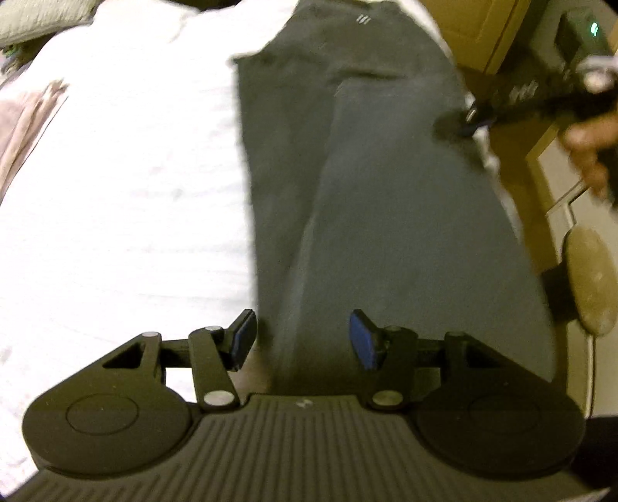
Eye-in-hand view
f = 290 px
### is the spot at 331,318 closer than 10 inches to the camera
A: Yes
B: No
A

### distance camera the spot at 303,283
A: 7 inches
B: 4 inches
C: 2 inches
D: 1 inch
A

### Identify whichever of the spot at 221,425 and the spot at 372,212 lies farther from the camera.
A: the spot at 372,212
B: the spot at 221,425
A

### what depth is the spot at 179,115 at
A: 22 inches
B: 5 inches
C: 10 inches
C

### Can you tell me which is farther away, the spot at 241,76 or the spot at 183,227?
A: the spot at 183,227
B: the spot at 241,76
B

